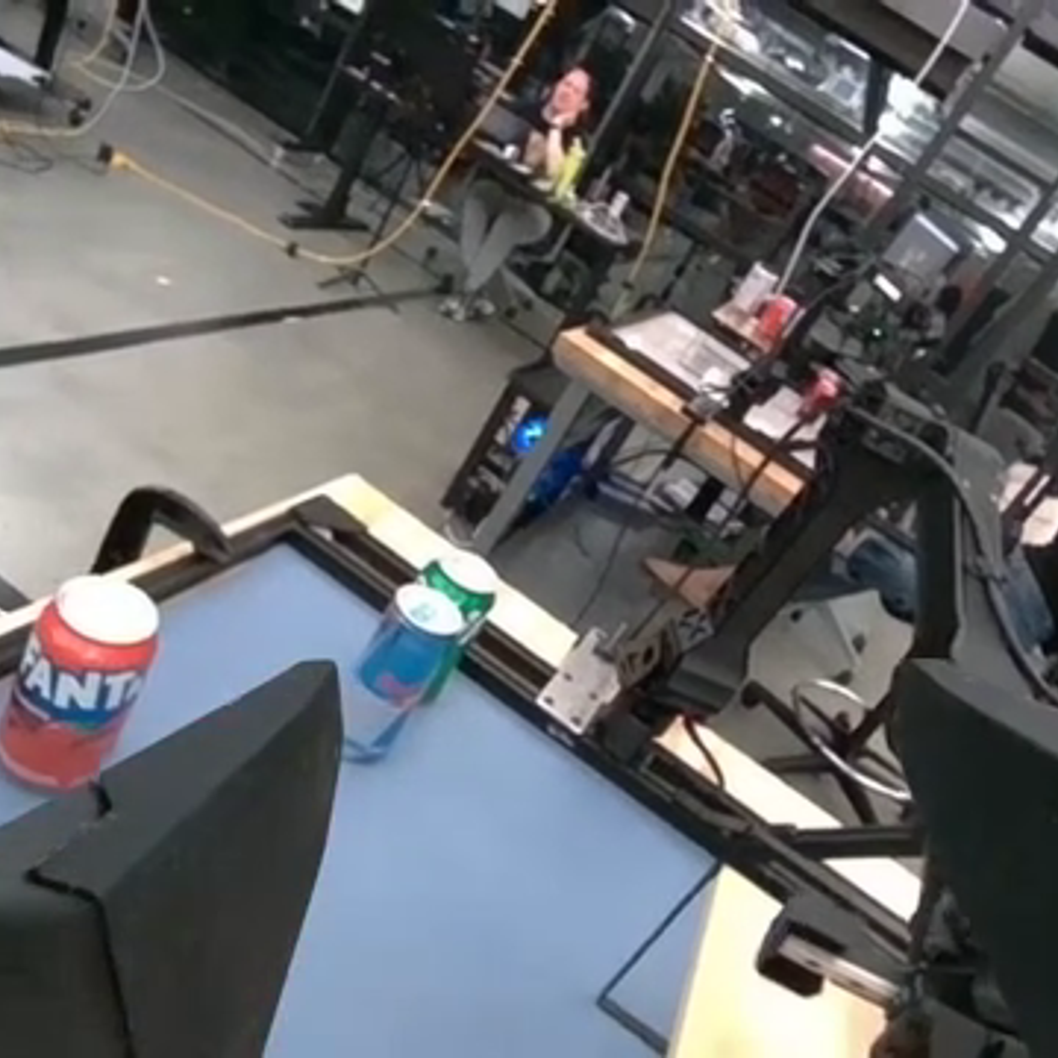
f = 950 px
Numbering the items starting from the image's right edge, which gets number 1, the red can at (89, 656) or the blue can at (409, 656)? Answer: the blue can
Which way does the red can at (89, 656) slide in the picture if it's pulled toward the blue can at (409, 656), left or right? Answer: right
